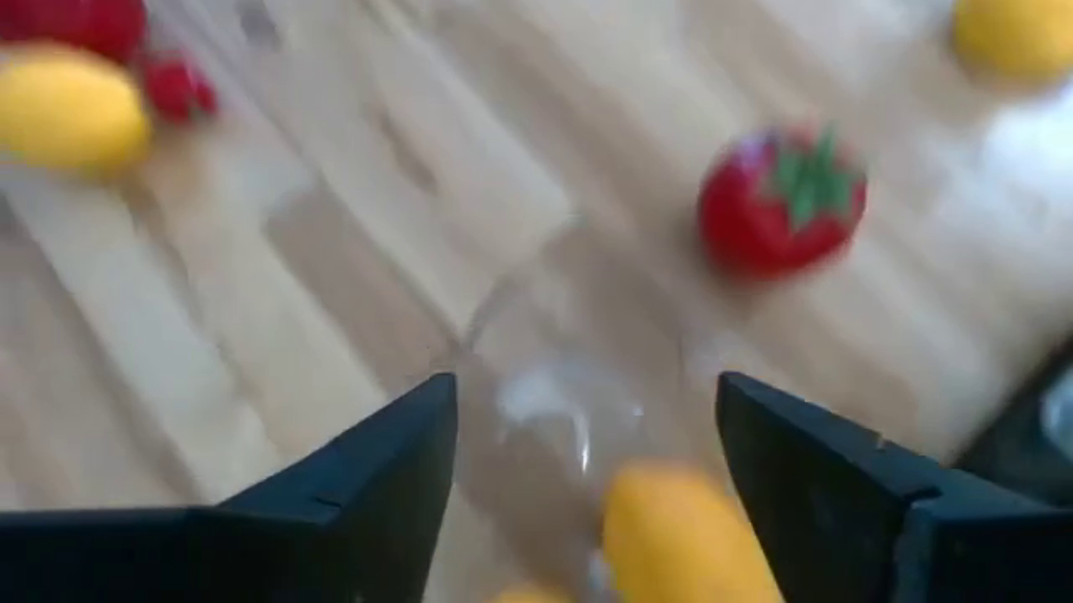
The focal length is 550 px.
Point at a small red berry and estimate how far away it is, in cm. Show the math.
Location: (180, 92)
Opposite edges: (170, 59), (190, 121)
Apparent size = sqrt((190 - 170)^2 + (121 - 59)^2) = 65 px
Physical size ≈ 3.2 cm
Distance = focal length * physical size / apparent size = 550 * 3.2 / 65 = 27.1 cm
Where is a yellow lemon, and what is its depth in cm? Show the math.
Location: (76, 128)
Opposite edges: (75, 51), (75, 171)
Apparent size = 171 - 51 = 120 px
Physical size ≈ 5.7 cm
Distance = focal length * physical size / apparent size = 550 * 5.7 / 120 = 26.1 cm
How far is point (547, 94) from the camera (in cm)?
29.5
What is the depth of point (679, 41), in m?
0.303
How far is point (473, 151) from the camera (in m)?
0.286
